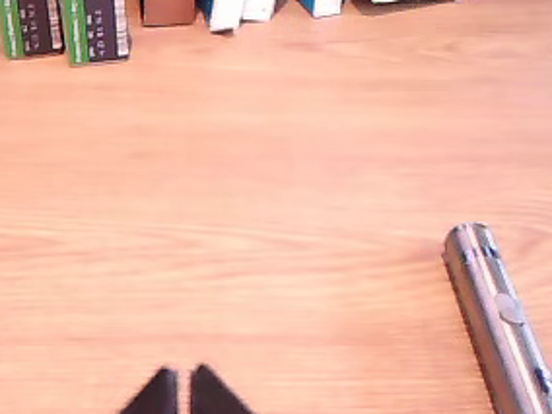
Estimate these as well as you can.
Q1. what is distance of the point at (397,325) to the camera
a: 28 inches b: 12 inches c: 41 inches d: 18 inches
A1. b

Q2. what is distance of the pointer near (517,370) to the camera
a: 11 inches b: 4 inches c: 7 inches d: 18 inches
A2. a

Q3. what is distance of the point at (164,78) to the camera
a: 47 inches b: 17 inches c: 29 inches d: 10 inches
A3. b

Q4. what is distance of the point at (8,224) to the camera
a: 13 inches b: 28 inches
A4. a

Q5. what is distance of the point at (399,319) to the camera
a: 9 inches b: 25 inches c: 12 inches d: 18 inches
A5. c

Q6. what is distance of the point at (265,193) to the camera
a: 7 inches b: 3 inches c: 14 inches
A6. c

